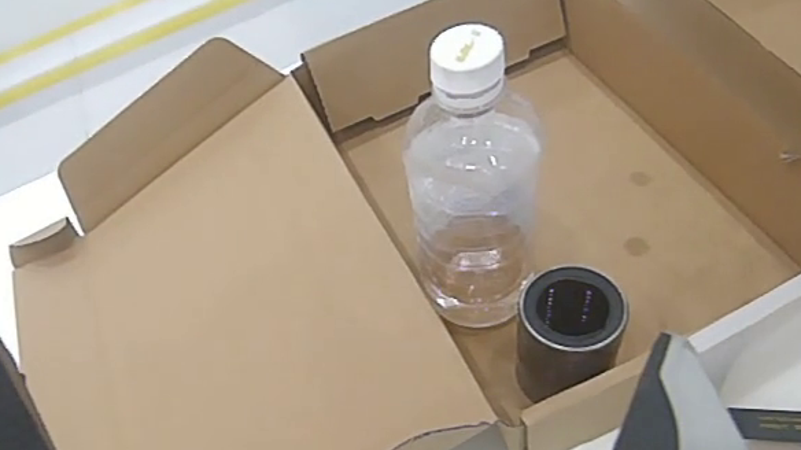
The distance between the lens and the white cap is 0.261 meters.
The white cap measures 0.029 meters across.
